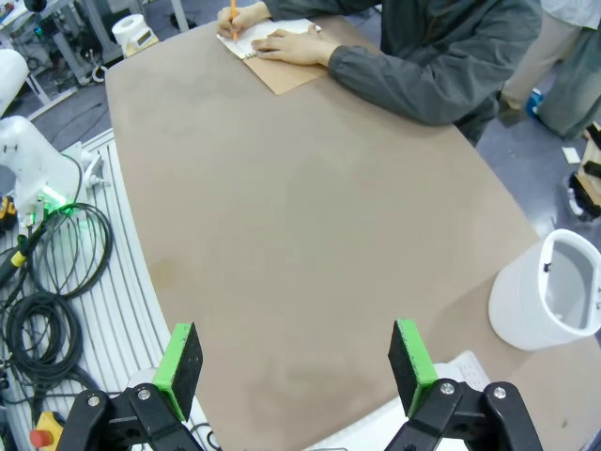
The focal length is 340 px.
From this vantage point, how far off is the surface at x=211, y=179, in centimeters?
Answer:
54.5
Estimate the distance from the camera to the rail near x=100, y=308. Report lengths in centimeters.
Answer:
60.4
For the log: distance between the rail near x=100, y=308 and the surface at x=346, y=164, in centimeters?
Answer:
55.4
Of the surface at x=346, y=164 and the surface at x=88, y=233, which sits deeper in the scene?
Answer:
surface at x=88, y=233
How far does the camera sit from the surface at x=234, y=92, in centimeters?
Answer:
62.5
